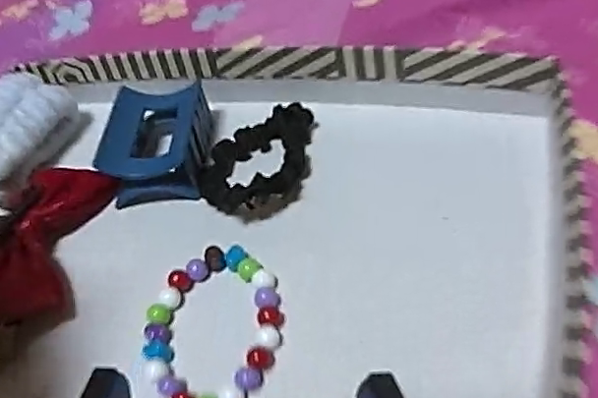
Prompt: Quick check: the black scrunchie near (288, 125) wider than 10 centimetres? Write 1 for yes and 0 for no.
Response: 0

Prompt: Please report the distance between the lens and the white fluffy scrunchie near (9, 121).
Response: 32.1 centimetres

